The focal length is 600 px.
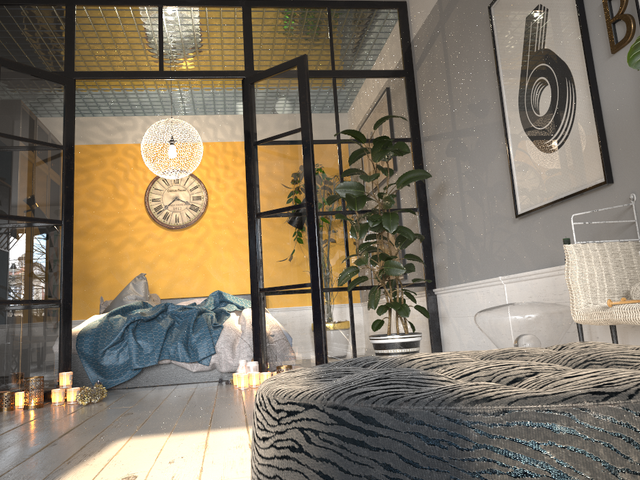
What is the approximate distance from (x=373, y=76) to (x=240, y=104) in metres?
2.61

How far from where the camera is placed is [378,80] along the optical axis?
4832mm

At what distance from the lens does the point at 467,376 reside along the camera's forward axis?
0.71 metres

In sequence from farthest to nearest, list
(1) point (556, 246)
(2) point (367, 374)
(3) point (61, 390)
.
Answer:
(3) point (61, 390) → (1) point (556, 246) → (2) point (367, 374)

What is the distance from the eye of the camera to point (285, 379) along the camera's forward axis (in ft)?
2.68

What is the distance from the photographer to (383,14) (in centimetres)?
493

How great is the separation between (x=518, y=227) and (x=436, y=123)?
1.41 meters

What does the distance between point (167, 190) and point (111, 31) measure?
107 inches

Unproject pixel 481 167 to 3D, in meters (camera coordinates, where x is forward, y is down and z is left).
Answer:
(3.70, -0.45, -0.99)

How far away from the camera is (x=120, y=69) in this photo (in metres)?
4.54

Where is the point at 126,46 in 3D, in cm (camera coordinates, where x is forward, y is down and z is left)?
(457, -150, 150)

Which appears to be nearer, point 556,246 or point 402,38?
point 556,246

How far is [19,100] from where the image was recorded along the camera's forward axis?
4102mm

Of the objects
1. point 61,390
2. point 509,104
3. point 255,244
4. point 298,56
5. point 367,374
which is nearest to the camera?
point 367,374

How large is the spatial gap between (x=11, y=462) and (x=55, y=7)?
3643mm

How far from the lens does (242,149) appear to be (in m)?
7.31

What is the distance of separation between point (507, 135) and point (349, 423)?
296 cm

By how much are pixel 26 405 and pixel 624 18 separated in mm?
3816

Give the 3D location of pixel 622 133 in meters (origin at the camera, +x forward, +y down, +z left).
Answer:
(2.39, -0.42, -1.20)

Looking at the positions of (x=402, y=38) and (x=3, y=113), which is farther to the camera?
(x=402, y=38)

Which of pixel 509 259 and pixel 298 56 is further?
pixel 298 56

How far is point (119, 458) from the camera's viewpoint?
209 cm

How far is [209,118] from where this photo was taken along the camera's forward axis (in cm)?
730
